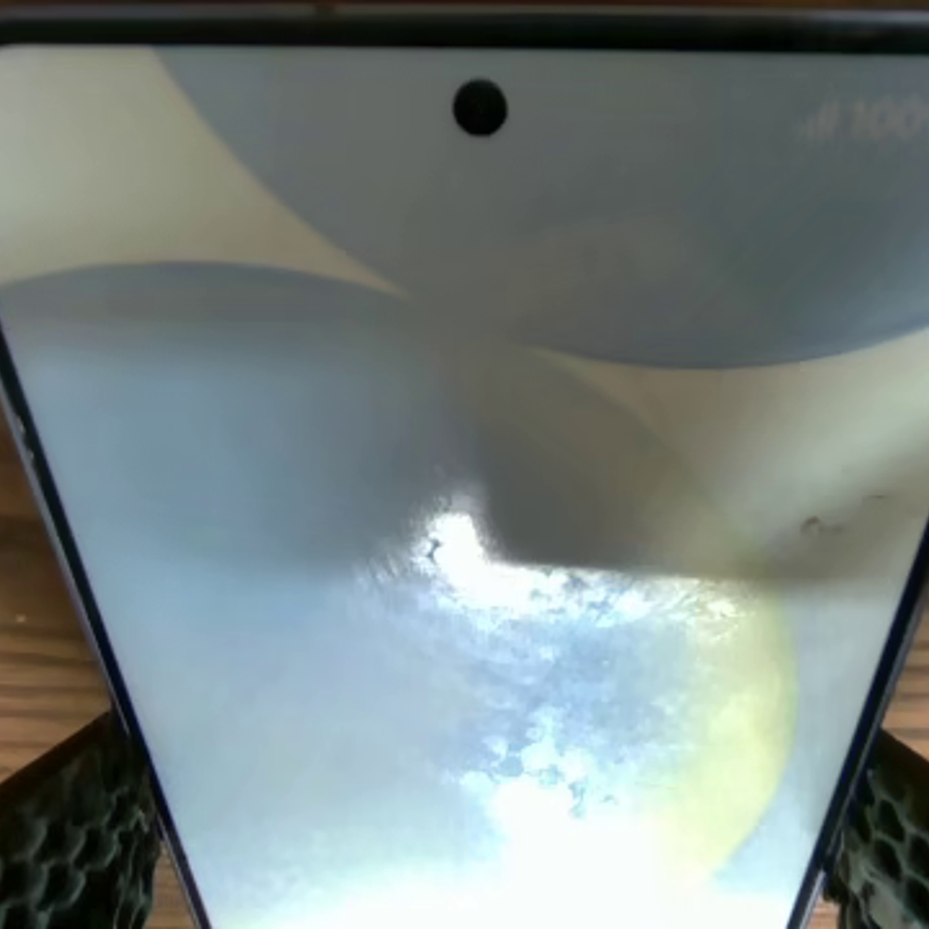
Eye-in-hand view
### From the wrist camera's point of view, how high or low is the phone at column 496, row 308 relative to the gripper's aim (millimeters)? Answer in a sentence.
The TCP, moving up or down in the tool frame to center on the phone at column 496, row 308, needs to go 55 millimeters up.

